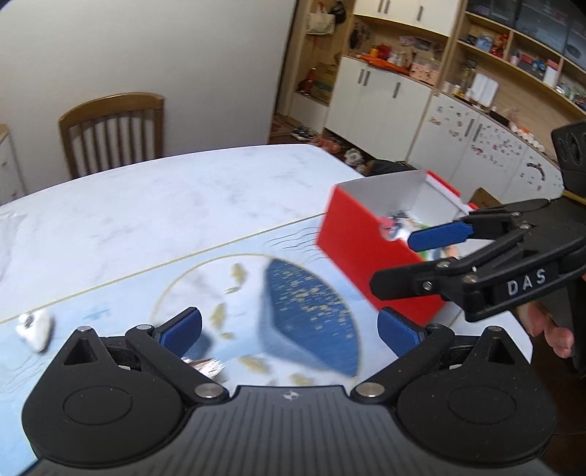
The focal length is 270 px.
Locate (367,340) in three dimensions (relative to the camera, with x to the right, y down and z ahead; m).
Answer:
(0.096, 0.119, 0.316)

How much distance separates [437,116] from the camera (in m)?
1.656

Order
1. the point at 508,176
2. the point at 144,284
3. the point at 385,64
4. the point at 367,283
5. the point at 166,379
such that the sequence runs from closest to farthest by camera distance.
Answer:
the point at 166,379 < the point at 144,284 < the point at 367,283 < the point at 508,176 < the point at 385,64

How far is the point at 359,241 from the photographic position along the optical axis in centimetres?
34.7

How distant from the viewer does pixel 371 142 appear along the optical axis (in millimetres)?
2239

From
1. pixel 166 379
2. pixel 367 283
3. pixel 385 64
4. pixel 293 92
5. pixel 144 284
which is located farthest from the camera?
pixel 293 92

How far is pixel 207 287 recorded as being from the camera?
329 mm

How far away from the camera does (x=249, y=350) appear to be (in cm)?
28.0

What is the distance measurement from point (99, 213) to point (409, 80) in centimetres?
220.5

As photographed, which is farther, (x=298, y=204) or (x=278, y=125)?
(x=278, y=125)

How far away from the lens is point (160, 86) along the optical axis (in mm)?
899

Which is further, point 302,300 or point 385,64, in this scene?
point 385,64

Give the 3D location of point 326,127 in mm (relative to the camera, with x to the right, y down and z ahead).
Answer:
(374, -1198, 2614)

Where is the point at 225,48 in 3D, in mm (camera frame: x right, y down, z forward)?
(-282, -845, 942)

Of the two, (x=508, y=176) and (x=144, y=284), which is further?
(x=508, y=176)

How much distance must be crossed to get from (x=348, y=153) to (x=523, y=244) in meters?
2.586

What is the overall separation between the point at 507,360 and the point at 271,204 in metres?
0.446

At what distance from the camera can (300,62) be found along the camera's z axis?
8.434 ft

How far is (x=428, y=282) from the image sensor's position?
13.2 cm

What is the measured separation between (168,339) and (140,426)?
6.4 cm

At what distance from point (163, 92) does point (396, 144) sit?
1.803m

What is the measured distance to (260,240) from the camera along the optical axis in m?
0.410

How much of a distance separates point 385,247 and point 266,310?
0.161 meters
